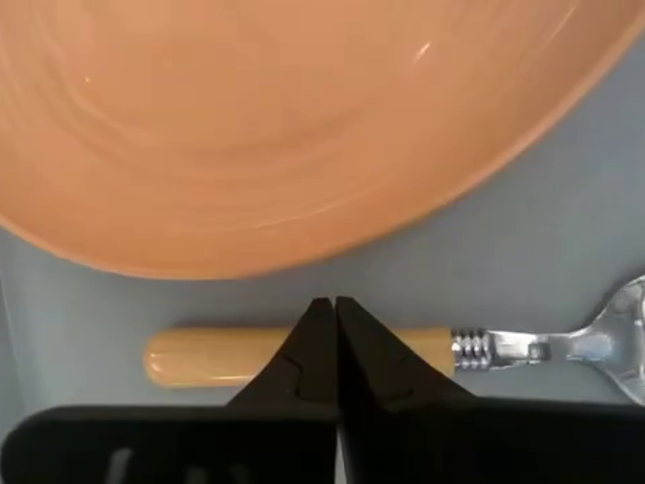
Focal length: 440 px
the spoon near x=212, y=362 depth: 5.4 inches.
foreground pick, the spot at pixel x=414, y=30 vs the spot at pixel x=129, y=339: The spot at pixel x=414, y=30.
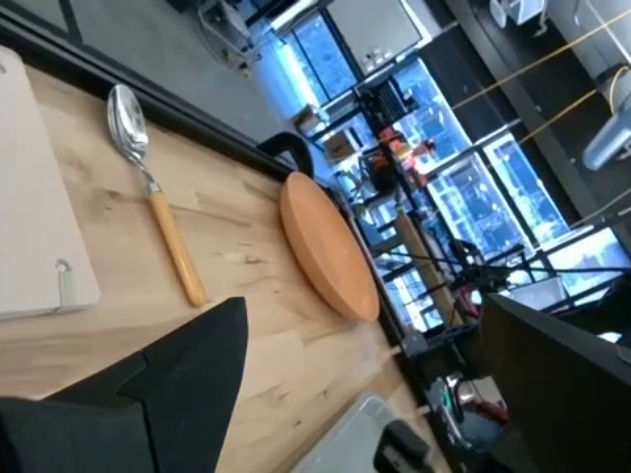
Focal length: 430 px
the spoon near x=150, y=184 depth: 13.7 inches.
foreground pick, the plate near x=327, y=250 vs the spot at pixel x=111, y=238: The spot at pixel x=111, y=238.
